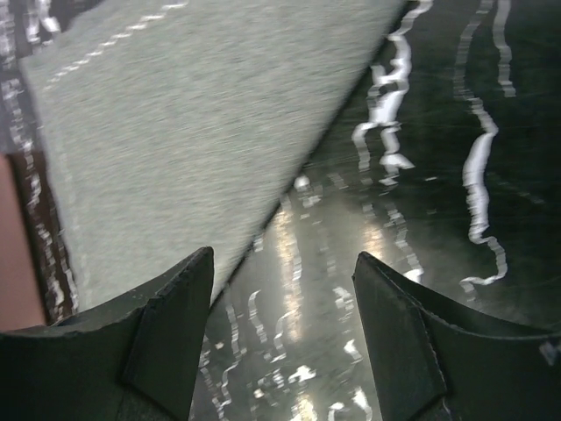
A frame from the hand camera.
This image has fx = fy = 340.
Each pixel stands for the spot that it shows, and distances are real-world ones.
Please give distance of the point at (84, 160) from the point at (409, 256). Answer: about 13.2 in
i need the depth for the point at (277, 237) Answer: about 8.9 in
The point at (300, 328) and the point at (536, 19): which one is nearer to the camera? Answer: the point at (536, 19)
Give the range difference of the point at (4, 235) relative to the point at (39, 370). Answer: about 16.6 in
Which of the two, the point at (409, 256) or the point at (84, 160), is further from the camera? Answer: the point at (84, 160)
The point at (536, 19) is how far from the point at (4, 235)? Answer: about 23.7 in
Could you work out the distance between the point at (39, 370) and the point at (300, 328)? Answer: about 7.6 in
